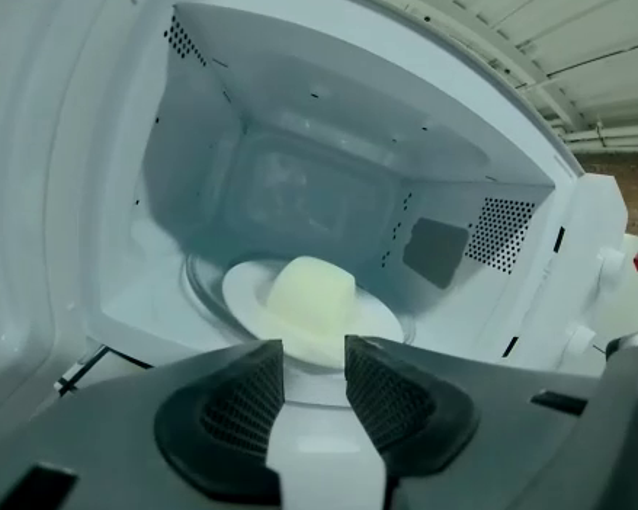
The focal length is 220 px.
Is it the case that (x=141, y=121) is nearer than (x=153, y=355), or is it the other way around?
(x=141, y=121)

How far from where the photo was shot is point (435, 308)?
23.4cm

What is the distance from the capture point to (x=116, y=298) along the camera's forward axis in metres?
0.108

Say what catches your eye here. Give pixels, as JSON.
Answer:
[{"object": "white dish", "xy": [353, 323]}]

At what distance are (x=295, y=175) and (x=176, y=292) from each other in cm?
24.6

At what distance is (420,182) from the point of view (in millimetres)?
314

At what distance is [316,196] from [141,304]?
27.8 cm

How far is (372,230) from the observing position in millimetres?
377

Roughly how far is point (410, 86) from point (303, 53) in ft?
0.209

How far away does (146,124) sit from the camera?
0.295 ft

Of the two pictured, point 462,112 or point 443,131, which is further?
point 443,131

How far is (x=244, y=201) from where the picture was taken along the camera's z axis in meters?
0.326

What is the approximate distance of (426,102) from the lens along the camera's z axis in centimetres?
10.7

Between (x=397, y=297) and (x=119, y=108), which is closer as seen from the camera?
(x=119, y=108)

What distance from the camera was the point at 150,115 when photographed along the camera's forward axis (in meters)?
0.090

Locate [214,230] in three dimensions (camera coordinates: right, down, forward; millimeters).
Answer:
(-155, -35, 305)

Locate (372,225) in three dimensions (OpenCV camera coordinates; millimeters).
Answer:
(94, -50, 374)

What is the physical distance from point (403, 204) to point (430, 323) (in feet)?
0.657
